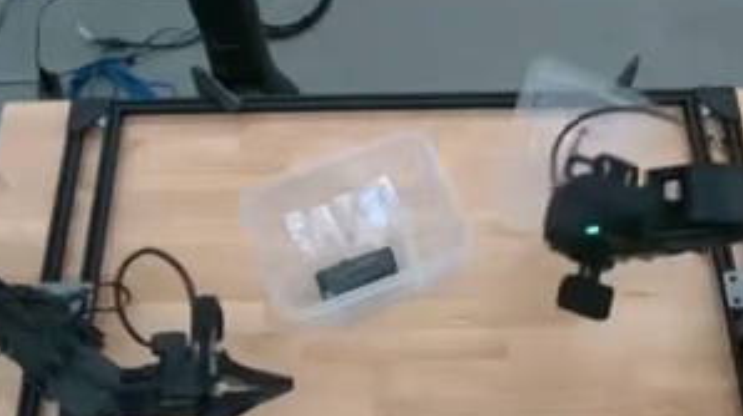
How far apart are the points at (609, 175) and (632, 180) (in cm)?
3.0
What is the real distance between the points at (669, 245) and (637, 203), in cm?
5.0
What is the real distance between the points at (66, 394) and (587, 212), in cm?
50.2
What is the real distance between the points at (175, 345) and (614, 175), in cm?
50.7
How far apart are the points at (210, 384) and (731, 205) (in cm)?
53.3
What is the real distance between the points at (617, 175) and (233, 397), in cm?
48.2
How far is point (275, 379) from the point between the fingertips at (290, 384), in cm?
1.7
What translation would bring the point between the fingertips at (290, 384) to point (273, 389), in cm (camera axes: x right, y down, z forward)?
-1.6, 0.3, -1.2
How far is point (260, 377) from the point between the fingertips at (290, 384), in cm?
3.2
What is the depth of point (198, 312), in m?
0.810
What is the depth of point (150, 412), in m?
0.772
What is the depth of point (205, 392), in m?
0.791
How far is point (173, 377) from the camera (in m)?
0.731
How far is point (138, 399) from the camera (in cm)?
77.6
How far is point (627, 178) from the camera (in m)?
0.904
